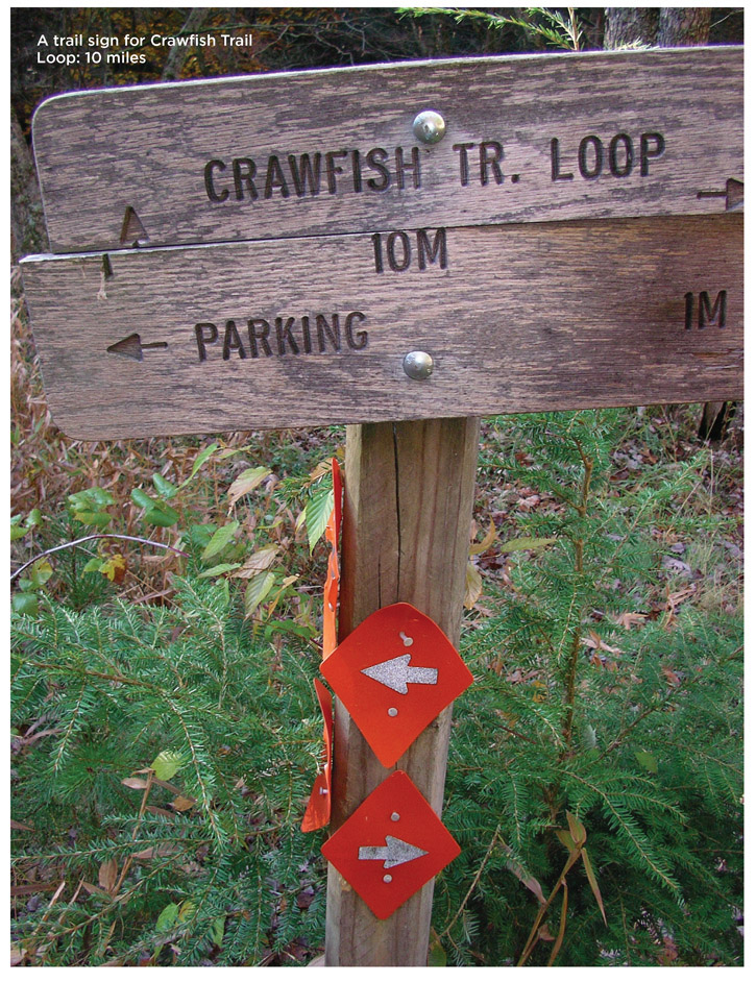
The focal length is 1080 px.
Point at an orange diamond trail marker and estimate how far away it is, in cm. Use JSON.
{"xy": [395, 677], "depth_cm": 96.1}
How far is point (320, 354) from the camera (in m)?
0.796
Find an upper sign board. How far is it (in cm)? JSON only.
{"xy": [383, 156], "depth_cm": 76.4}
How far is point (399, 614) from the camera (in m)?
0.947
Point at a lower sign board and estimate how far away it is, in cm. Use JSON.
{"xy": [392, 323], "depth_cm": 79.3}
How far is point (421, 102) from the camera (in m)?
0.762
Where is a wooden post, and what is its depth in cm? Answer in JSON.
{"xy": [375, 575], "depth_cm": 94.5}
